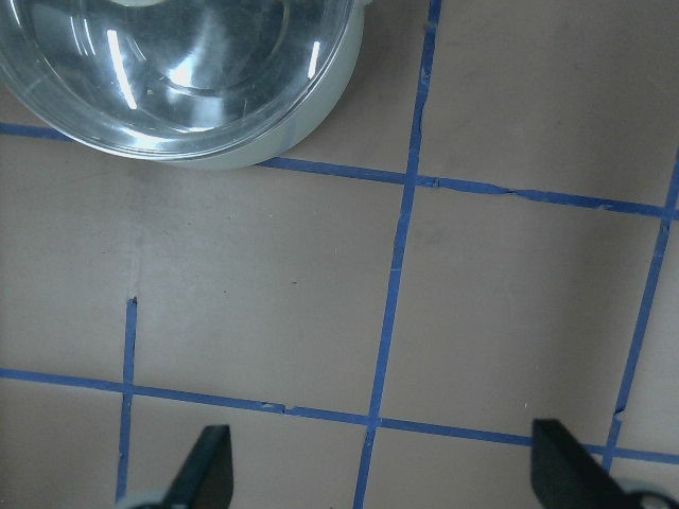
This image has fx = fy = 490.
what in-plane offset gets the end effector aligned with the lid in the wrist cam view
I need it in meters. The lateral and vertical move bringing the gripper in line with the lid is 0.170 m left and 0.169 m up.
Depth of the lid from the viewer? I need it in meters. The lid has a depth from the camera of 0.385 m.
